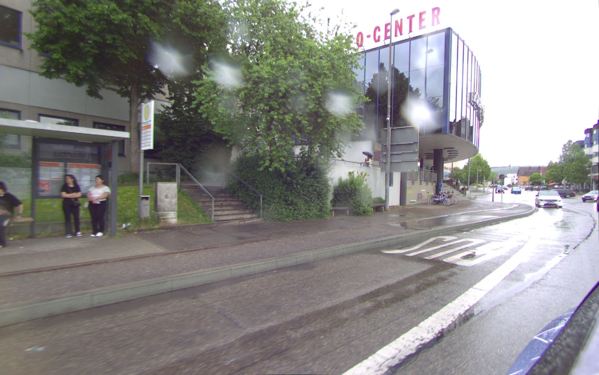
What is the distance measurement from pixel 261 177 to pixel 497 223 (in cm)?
1146

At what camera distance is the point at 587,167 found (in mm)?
70272

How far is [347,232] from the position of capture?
32.3ft

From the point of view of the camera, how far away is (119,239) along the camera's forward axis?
24.8ft

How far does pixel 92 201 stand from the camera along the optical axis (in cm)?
781

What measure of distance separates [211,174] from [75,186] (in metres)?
10.6

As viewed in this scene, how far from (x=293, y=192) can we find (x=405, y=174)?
13189 millimetres

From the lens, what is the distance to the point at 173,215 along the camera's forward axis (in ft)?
31.4

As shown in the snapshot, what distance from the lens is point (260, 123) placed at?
33.4 ft

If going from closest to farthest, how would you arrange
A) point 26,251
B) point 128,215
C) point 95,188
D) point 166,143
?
point 26,251, point 95,188, point 128,215, point 166,143

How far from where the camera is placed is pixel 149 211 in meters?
9.79

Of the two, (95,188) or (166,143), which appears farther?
(166,143)

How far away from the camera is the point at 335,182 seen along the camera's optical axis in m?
17.3

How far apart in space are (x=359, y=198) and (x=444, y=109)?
992 centimetres

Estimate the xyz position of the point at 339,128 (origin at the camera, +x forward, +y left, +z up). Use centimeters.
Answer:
(1068, -151, 182)

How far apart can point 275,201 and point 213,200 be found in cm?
243

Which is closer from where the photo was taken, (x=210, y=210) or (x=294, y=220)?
(x=210, y=210)

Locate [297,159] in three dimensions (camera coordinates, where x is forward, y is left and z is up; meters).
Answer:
(13.83, -0.09, 1.05)

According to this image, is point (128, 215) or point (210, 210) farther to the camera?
point (210, 210)

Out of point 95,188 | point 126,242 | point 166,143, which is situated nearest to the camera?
point 126,242

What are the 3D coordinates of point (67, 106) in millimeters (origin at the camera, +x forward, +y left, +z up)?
(16660, 12249, 3989)

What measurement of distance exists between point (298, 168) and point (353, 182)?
14.8ft

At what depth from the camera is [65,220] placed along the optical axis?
25.1 ft
